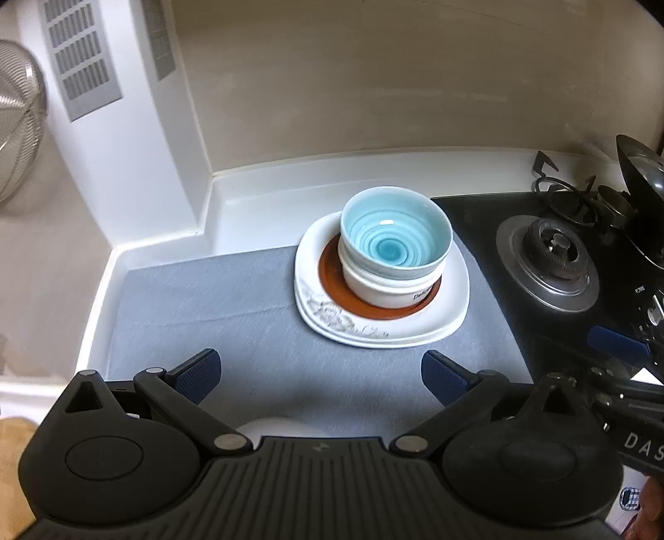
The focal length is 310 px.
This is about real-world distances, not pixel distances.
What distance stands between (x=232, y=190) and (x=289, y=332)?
0.29 metres

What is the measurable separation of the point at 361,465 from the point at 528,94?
2.211 ft

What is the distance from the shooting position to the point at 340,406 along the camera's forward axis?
0.29 metres

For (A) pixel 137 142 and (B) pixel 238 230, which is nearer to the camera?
(A) pixel 137 142

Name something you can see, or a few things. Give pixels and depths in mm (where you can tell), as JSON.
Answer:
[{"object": "blue bowl", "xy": [396, 237], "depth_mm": 356}, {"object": "stacked dishes", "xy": [394, 266]}, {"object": "white bowl", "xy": [390, 291], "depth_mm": 304}]

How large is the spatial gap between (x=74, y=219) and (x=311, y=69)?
0.39 m

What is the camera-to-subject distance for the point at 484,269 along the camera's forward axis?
1.268 ft

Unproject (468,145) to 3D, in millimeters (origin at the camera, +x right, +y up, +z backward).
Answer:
(282, 255, -515)

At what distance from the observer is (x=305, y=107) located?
0.43 m

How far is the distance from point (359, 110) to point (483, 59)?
0.821 feet

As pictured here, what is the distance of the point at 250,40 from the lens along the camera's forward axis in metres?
0.33

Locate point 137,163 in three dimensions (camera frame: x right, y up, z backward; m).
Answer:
(-0.224, 0.134, -0.301)

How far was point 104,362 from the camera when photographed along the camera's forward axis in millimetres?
297

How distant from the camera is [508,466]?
4.6 cm

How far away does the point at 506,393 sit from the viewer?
0.259ft

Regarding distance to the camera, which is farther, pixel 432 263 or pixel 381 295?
pixel 381 295

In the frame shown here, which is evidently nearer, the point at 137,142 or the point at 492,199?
the point at 137,142

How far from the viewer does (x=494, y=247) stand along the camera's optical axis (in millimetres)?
412
